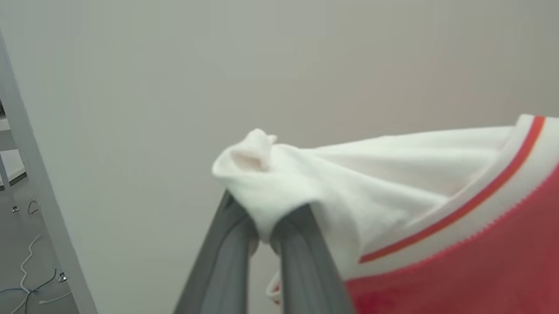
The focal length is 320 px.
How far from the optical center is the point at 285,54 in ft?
1.028

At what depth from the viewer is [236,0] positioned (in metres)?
0.285

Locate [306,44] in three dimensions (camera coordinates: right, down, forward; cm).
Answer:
(2.6, -11.1, 31.2)

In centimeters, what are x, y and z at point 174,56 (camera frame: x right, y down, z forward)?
(-10.3, -9.8, 30.0)

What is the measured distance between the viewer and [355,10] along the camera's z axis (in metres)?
0.304

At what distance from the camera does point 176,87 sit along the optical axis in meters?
0.313

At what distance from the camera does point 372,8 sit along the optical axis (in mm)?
306

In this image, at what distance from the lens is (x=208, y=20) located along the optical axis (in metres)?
0.289

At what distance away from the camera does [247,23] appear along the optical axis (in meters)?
0.295

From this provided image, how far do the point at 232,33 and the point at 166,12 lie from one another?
64 millimetres

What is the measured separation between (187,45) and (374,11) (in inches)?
7.24

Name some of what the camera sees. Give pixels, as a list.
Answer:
- jersey [488,278]
- white sleeve [369,180]

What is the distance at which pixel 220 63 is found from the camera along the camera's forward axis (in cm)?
30.8
